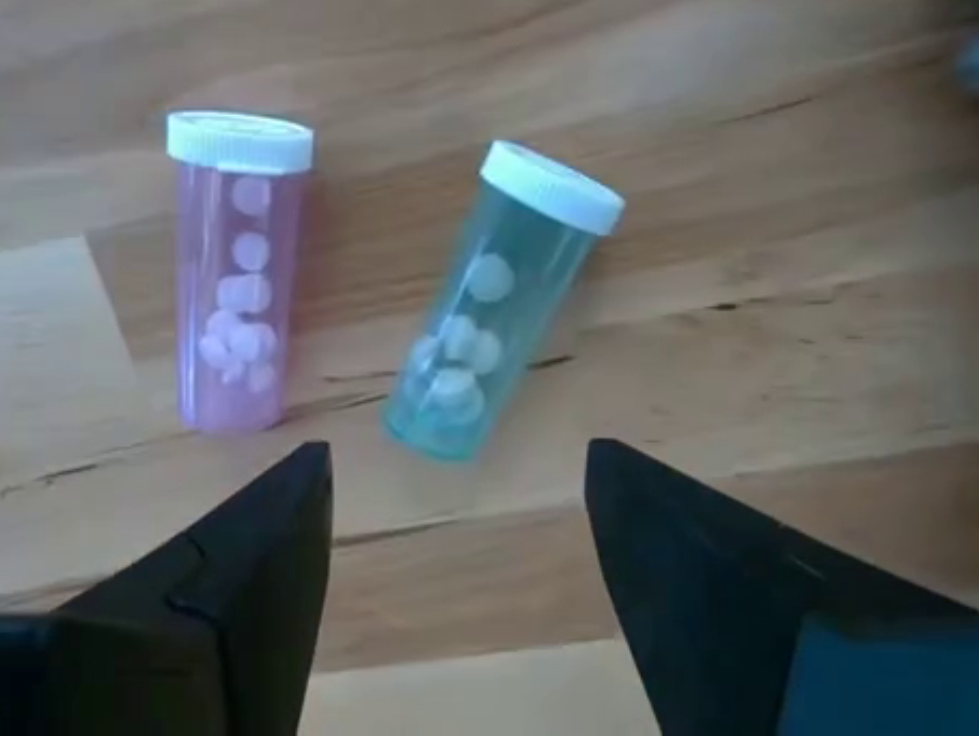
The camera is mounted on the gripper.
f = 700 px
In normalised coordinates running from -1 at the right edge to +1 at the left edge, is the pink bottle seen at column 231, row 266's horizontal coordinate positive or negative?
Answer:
positive
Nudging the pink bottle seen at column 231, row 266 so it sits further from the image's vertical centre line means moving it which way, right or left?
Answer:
left
